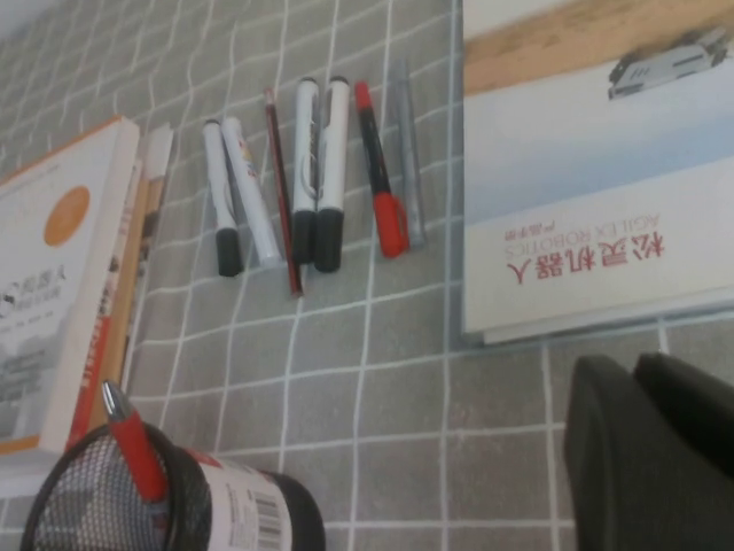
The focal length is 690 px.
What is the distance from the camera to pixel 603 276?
0.288 m

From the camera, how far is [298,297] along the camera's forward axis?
15.85 inches

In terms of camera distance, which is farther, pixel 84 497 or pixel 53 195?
pixel 53 195

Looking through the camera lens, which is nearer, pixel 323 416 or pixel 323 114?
pixel 323 416

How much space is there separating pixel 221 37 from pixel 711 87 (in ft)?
1.348

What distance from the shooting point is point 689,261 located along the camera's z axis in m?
0.272

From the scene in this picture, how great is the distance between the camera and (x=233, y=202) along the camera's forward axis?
475 millimetres

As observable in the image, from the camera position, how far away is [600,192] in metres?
0.306

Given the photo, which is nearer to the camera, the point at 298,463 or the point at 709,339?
the point at 709,339

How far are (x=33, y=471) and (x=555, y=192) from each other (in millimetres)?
369

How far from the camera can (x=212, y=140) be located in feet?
1.650

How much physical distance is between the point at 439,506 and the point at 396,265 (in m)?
0.129

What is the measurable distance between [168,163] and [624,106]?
0.352 metres

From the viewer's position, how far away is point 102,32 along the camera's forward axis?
73.8 cm

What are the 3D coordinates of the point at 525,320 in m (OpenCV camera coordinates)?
(0.072, 0.016, 0.297)

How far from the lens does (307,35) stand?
1.707 feet

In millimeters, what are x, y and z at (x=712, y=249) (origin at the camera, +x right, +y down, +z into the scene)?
(137, -13, 269)
